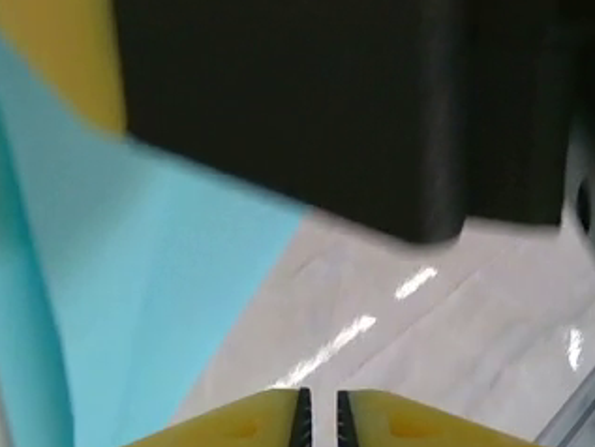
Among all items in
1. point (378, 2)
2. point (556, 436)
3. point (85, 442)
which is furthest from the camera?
point (556, 436)

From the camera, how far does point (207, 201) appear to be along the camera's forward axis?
147mm

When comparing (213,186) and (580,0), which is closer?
(580,0)

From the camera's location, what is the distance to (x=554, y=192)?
0.075 m

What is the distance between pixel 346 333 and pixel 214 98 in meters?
0.125

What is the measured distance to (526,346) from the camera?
0.262m

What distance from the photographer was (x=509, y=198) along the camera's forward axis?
76mm

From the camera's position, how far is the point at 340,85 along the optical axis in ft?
0.222

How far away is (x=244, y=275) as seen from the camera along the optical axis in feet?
0.520

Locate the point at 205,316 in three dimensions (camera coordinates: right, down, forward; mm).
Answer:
(-19, 19, 154)

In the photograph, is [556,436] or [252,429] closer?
[252,429]

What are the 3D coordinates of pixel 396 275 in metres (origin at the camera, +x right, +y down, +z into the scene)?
(0.026, 0.013, 0.197)

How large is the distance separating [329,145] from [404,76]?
10mm

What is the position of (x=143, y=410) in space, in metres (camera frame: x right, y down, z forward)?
(-0.030, 0.036, 0.149)

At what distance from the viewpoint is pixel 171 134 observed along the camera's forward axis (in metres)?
0.074

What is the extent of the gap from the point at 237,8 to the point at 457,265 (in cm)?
16.3

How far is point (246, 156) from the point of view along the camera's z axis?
0.240 feet

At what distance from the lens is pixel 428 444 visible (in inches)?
2.96

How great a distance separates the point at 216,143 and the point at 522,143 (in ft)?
0.101

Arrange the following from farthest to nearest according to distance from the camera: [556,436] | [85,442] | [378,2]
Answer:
1. [556,436]
2. [85,442]
3. [378,2]

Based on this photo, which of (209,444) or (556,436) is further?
(556,436)

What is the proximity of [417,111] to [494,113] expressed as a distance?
10 millimetres

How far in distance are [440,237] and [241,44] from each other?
0.089ft
